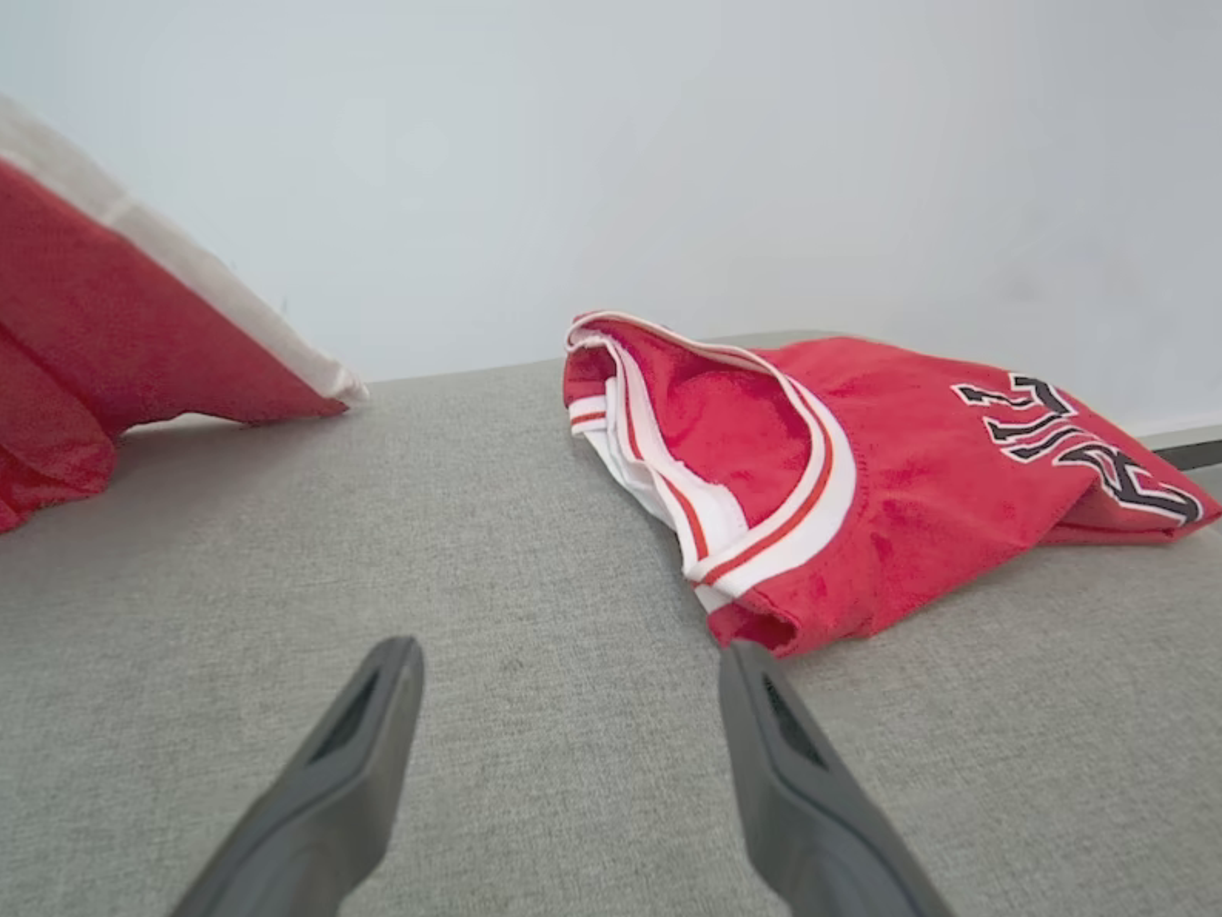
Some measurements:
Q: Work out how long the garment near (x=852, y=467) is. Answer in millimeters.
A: 210
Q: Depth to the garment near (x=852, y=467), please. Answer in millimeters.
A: 251
